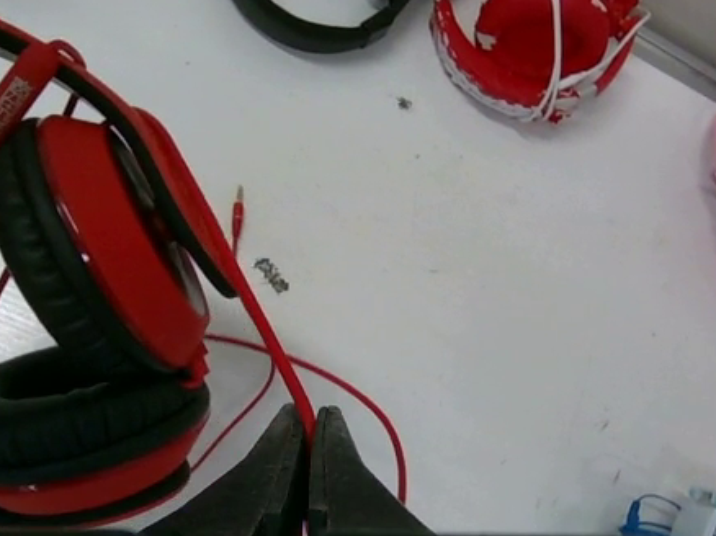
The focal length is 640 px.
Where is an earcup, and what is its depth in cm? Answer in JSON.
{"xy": [33, 420], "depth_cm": 19.8}
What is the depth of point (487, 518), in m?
0.438
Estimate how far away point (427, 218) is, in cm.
46.9
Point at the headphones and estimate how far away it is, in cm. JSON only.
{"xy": [538, 58], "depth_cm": 45.3}
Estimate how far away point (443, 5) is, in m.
0.468
